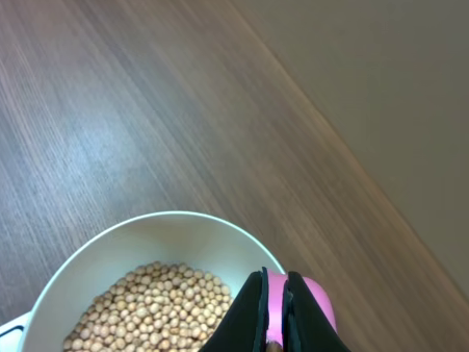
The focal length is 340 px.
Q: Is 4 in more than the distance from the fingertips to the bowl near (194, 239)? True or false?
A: false
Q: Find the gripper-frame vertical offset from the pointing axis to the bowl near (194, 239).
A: 3.7 in down
